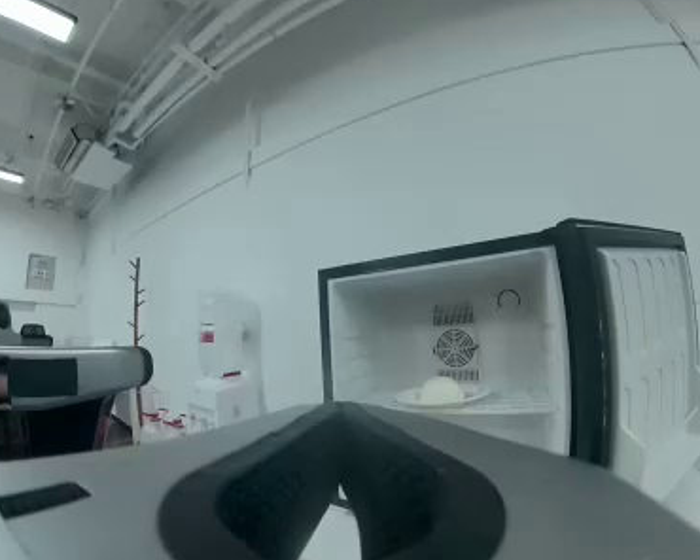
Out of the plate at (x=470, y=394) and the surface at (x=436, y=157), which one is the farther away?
The surface at (x=436, y=157)
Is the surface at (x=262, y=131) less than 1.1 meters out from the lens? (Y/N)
N
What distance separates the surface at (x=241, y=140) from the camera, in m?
1.73 meters
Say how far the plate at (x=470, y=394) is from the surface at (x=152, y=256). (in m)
2.61 meters
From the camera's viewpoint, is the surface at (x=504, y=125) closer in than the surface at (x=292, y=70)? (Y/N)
Y
